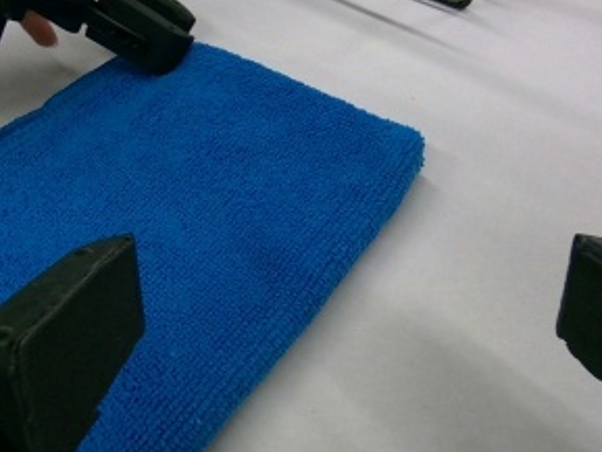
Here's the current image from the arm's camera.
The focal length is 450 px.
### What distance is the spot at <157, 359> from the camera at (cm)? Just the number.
13.2

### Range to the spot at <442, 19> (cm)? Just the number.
21.7

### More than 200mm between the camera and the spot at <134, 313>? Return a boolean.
False

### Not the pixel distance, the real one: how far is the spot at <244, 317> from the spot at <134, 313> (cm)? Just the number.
5.3

